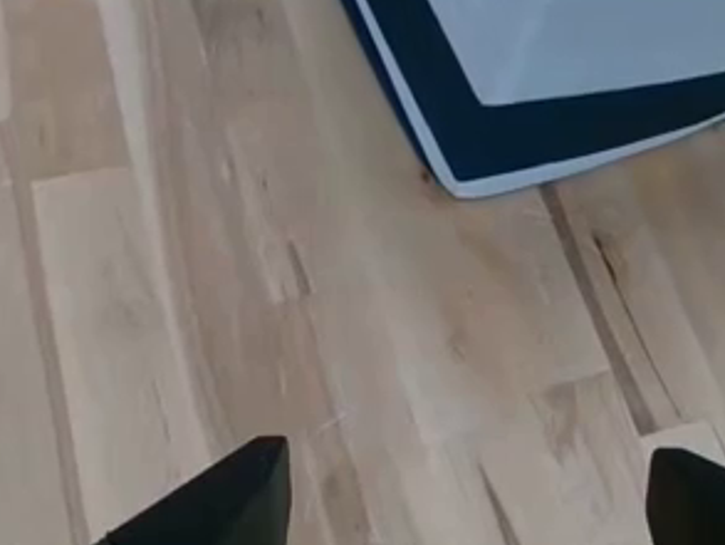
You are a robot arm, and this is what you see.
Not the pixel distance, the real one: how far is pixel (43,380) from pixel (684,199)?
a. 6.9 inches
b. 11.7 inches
b.
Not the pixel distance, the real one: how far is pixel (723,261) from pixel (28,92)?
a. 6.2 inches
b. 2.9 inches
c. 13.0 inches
c.
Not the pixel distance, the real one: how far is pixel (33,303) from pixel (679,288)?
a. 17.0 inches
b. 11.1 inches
b.
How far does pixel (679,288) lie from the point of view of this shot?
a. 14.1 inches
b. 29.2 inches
a.
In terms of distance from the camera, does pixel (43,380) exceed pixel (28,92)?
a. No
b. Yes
a.
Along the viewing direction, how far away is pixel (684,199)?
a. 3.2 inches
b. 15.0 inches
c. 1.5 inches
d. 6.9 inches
b.
